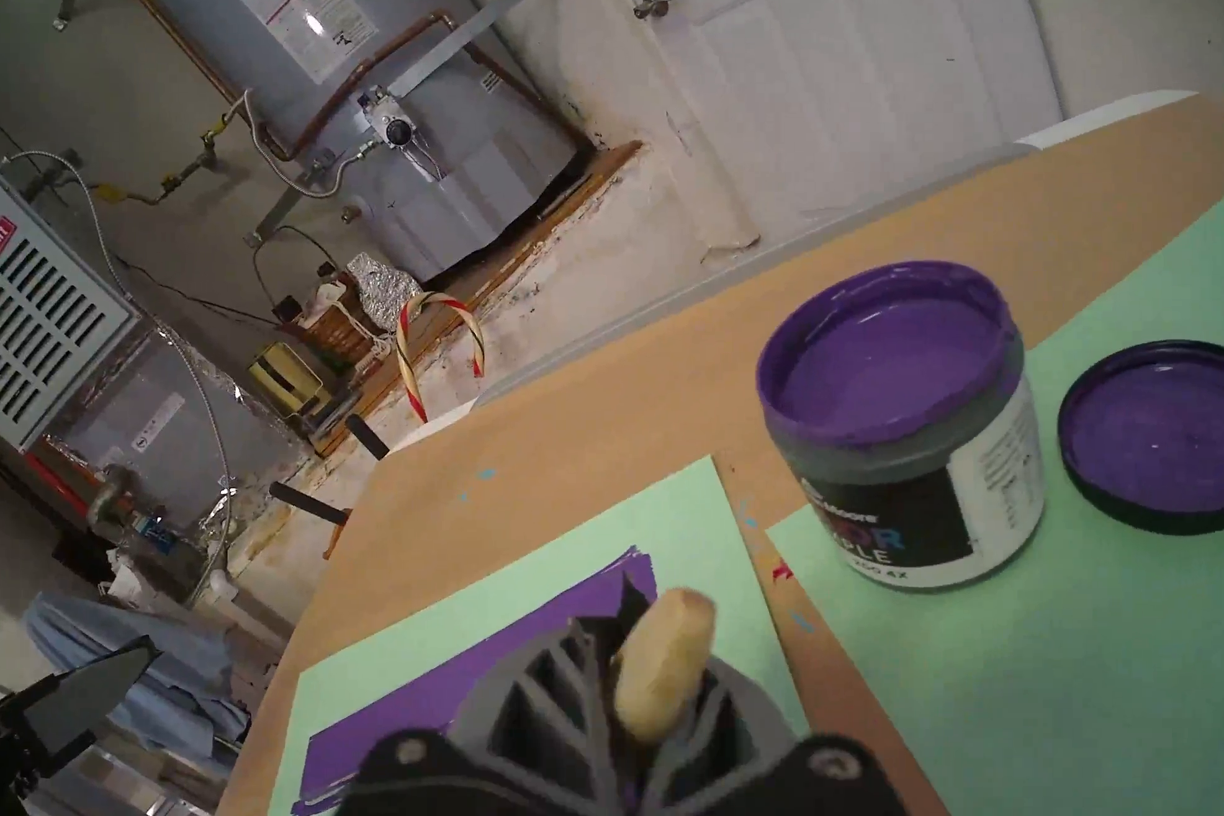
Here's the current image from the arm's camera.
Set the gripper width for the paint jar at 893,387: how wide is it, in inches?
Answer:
2.5 in
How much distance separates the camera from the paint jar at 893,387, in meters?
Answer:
0.165 m
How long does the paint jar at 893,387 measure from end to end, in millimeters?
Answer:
99 mm
